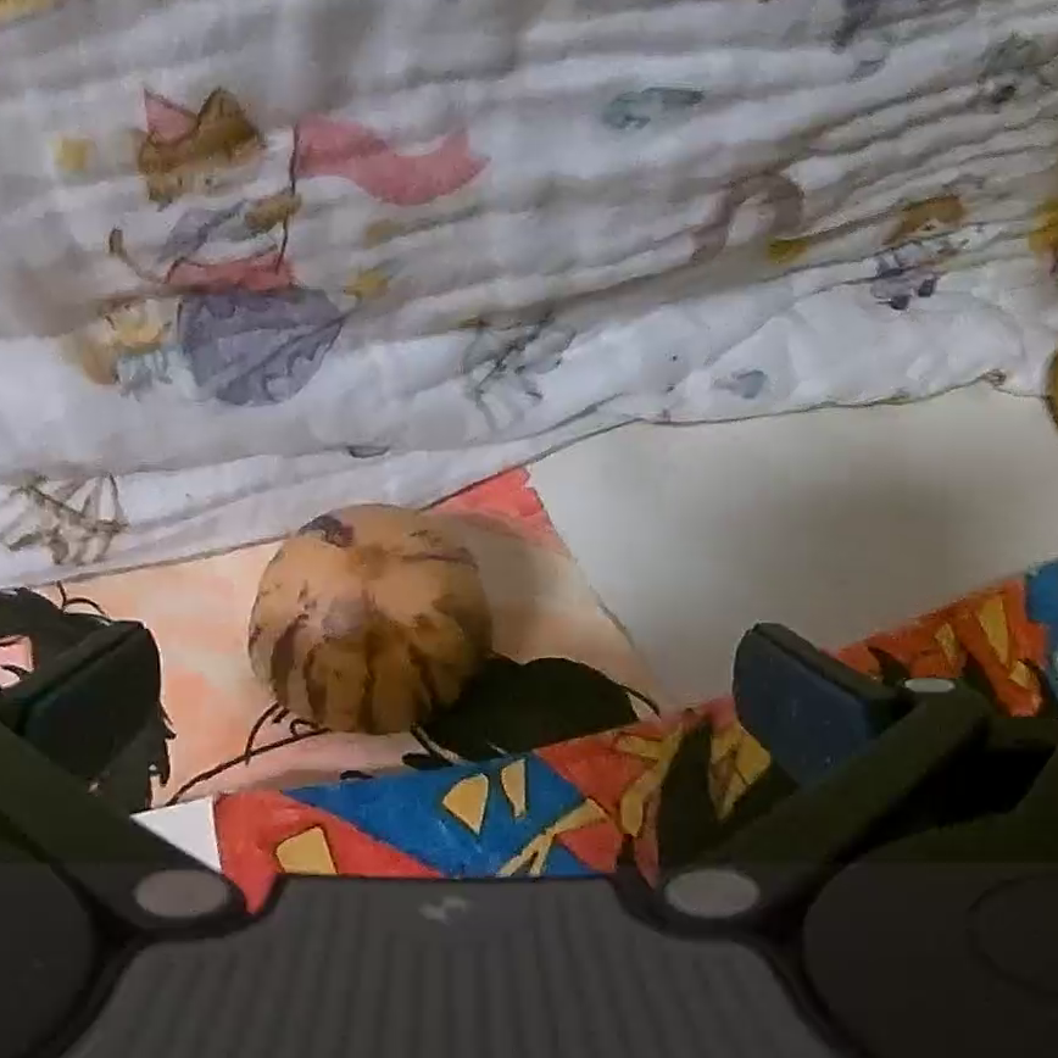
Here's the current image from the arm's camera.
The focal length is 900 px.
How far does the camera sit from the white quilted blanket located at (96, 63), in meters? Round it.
Roughly 0.15 meters.

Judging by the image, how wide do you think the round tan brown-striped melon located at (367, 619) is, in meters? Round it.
Roughly 0.05 meters.

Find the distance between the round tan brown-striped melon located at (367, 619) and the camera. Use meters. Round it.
Roughly 0.17 meters.

